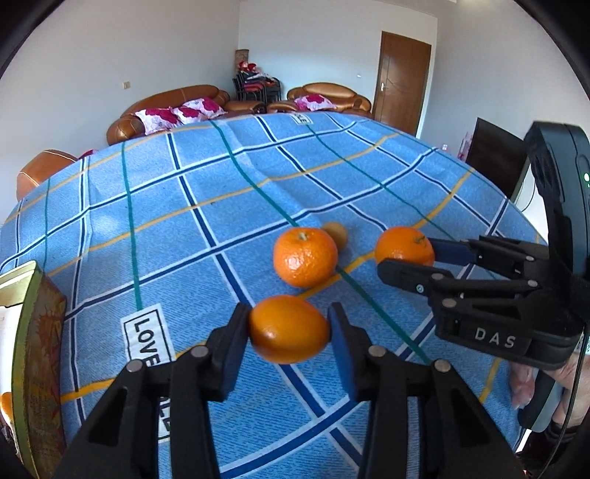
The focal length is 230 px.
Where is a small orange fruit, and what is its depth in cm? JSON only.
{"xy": [290, 331], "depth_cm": 9.5}
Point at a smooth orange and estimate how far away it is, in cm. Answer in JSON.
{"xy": [404, 243], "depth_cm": 14.0}
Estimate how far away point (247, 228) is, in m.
0.212
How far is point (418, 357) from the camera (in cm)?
12.4
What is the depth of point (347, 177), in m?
0.293
